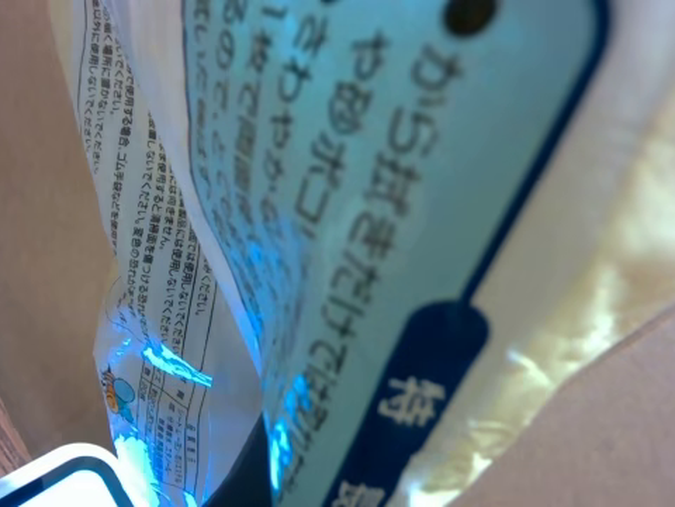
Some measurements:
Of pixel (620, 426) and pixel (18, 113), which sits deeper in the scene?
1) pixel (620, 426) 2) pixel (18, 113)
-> 2
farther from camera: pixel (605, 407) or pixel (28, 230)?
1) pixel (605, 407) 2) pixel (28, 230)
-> 2
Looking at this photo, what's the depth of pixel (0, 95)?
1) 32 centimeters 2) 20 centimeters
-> 1
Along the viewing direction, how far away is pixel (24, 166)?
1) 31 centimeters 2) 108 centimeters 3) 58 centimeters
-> 1
